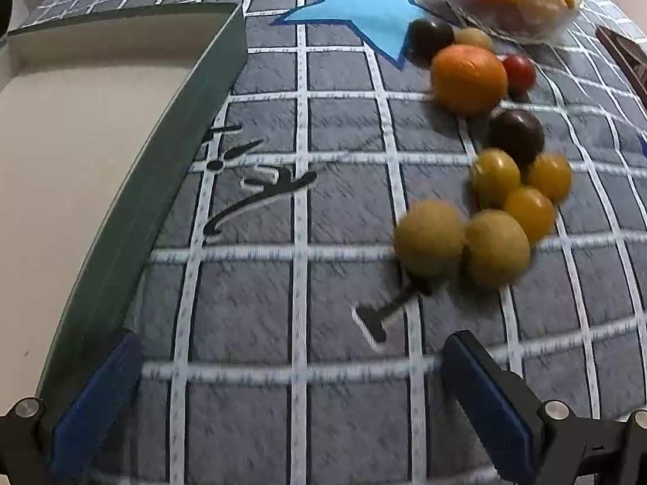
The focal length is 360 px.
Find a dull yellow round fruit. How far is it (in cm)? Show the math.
Pixel: (431, 230)
Opposite edges: (429, 199), (429, 277)
Apparent span = 277 - 199 = 78 px
True span ≈ 2.6 cm
Distance = focal length × true span / apparent span = 360 × 2.6 / 78 = 12.0 cm
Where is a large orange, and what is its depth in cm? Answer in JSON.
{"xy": [470, 79], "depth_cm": 14.0}
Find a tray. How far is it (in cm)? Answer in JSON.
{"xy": [20, 216], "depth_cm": 14.2}
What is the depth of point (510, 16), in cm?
17.8
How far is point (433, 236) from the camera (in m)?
0.110
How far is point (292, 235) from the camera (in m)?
0.133
